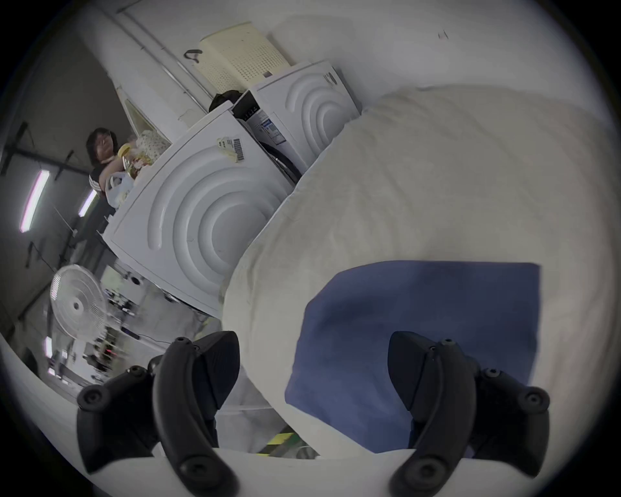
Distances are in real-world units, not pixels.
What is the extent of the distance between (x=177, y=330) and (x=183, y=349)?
2095 millimetres

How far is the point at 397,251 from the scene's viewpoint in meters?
0.217

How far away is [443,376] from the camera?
44 millimetres

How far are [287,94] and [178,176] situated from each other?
1.642 feet

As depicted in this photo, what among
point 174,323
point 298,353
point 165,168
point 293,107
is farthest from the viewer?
point 174,323

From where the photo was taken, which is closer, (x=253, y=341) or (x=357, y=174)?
(x=253, y=341)

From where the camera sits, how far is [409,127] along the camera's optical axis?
361 mm

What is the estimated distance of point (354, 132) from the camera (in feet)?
1.681

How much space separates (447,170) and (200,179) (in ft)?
1.945

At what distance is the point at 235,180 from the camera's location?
1.719ft

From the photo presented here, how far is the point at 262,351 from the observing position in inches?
9.79

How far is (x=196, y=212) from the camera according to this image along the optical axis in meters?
0.467

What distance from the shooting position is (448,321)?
0.457ft

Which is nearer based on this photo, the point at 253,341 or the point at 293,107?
the point at 253,341

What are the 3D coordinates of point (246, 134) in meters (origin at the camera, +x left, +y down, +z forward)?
(0.212, -0.377, 0.506)

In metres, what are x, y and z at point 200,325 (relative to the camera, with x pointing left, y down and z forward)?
(0.929, 0.639, 1.285)

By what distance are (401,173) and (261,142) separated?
23.66 inches

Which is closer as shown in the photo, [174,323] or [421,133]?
[421,133]

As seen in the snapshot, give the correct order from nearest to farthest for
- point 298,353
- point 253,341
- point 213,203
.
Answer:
point 298,353, point 253,341, point 213,203

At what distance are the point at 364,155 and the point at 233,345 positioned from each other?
0.444m

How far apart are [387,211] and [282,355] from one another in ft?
0.847

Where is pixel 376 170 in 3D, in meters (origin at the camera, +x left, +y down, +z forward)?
(-0.130, -0.156, 0.332)

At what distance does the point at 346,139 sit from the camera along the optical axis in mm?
499
